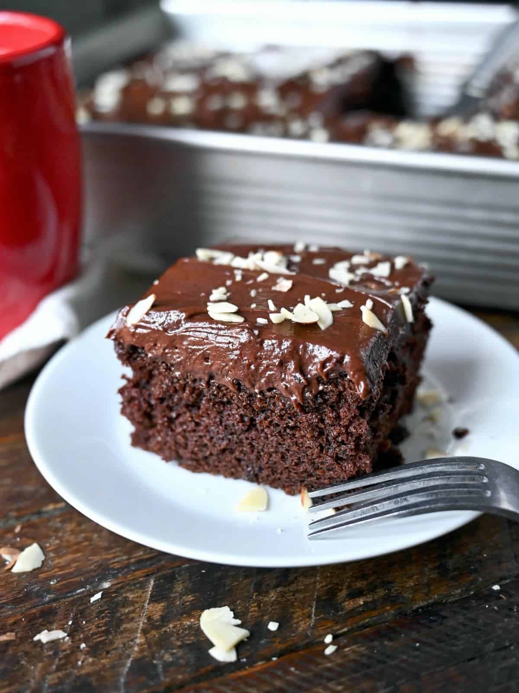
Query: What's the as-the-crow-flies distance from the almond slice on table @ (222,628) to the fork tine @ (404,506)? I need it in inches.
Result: Around 2.1in.
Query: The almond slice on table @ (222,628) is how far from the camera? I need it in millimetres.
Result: It's 275mm away.
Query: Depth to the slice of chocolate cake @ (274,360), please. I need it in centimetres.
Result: About 29.3cm from the camera.
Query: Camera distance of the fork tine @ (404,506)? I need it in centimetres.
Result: The depth is 28.1cm.
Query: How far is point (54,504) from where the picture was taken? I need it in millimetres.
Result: Roughly 320mm from the viewpoint.
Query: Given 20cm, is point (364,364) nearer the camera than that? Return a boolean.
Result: false
